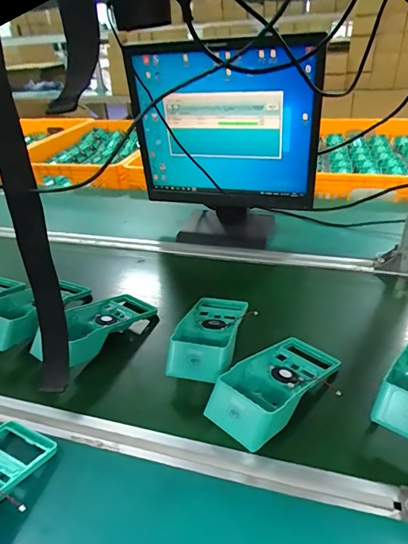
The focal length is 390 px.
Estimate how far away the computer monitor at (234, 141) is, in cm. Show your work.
Opposite edges: (263, 37), (263, 248)
Actual size ≈ 43.1 cm
Size in pixels = 248 - 37 = 211 px
Distance = focal length * actual size / size in pixels = 390 * 43.1 / 211 = 79.7 cm
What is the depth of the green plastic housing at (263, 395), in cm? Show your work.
Opposite edges: (307, 344), (225, 432)
Actual size ≈ 15.0 cm
Size in pixels = sqrt((307 - 225)^2 + (432 - 344)^2) = 120 px
Distance = focal length * actual size / size in pixels = 390 * 15.0 / 120 = 48.8 cm
